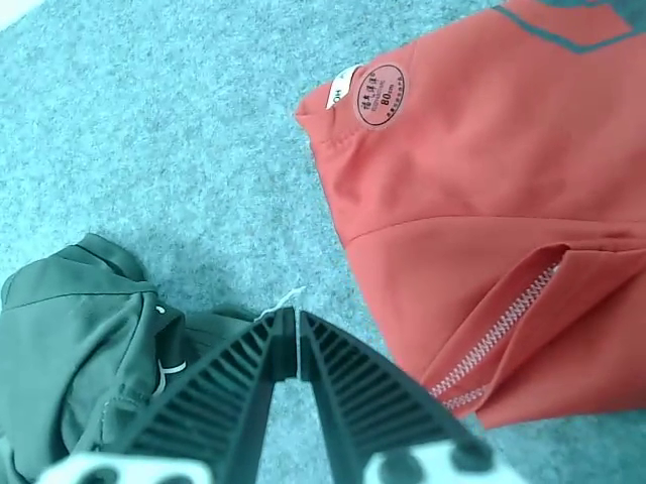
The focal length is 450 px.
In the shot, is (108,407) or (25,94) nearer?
(108,407)

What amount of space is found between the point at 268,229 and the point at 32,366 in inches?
5.27

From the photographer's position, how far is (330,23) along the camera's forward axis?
28.6cm

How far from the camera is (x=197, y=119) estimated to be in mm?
310

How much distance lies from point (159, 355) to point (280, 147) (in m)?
0.137

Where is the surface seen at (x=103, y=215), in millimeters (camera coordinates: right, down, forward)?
(-155, -20, 324)

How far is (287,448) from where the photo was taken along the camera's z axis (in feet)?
0.774

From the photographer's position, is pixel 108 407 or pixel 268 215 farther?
pixel 268 215

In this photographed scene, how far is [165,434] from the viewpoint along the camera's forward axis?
8.4cm

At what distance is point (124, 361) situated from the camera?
0.648 feet

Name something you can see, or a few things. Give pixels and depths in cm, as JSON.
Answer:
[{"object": "crumpled dark green shirt", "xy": [82, 342], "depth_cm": 20.4}]

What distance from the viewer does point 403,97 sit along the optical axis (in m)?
0.226

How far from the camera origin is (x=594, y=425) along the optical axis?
18.9 cm

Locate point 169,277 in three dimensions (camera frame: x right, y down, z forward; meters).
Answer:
(-0.096, 0.022, 0.288)

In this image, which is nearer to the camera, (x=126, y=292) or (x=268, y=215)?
(x=126, y=292)

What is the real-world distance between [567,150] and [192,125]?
0.750ft

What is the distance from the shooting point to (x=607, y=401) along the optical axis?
0.571 feet

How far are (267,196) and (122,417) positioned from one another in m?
0.141
